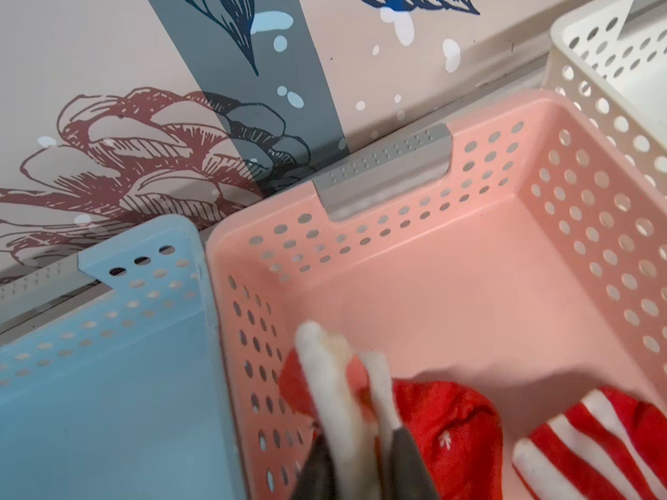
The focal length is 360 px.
Euclidean distance to the red-and-white striped sock at <614, 472> from fingertips (inches): 5.4
end effector tip to the pink basket at <402, 272> distance (inches): 6.4
